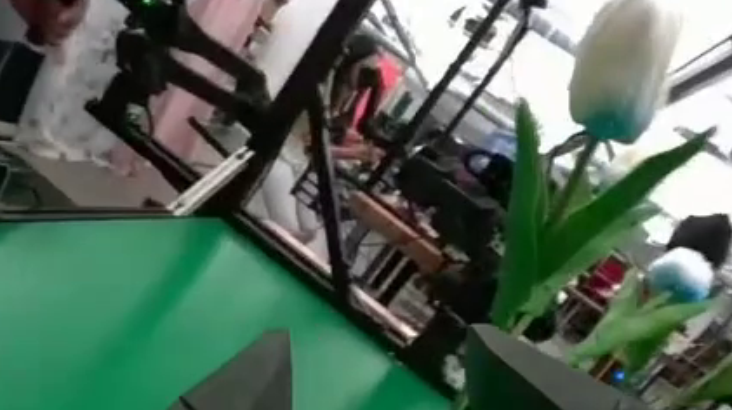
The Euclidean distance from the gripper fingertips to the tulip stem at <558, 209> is 0.15 metres.
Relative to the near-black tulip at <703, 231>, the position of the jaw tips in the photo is lower.
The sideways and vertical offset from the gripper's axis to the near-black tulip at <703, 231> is 0.28 metres right and 0.07 metres down.
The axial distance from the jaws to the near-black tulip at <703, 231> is 0.30 metres.
